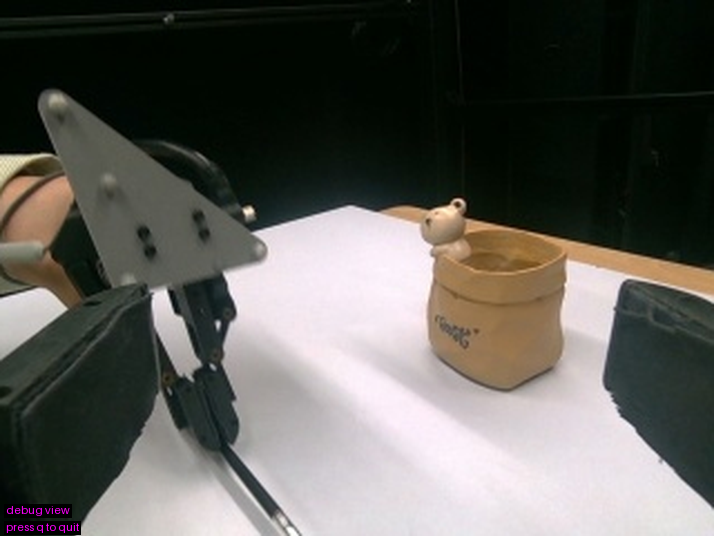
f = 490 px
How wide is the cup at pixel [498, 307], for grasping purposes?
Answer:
That'd be about 75 millimetres.
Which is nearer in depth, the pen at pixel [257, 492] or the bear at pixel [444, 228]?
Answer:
I'd say the pen.
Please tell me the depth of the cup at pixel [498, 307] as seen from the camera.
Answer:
269 millimetres from the camera.
